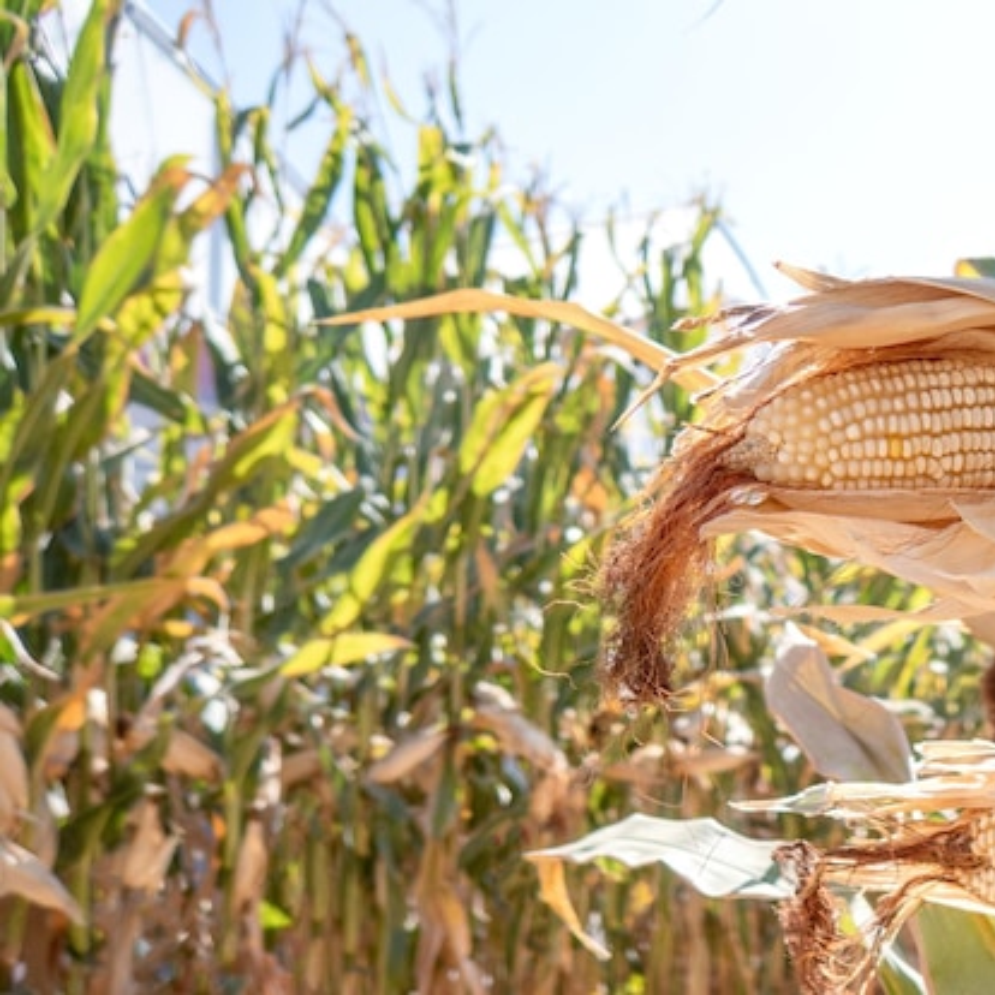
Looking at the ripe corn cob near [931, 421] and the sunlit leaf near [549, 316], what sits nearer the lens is the ripe corn cob.
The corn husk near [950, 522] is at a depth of 0.834 m.
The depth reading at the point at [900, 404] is 0.817 m.
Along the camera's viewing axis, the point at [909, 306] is 0.821 m out.
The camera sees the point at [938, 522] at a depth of 0.834 m.
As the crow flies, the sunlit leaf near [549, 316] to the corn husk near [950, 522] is 0.228 m.
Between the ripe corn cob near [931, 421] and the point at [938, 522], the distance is 0.040 m.
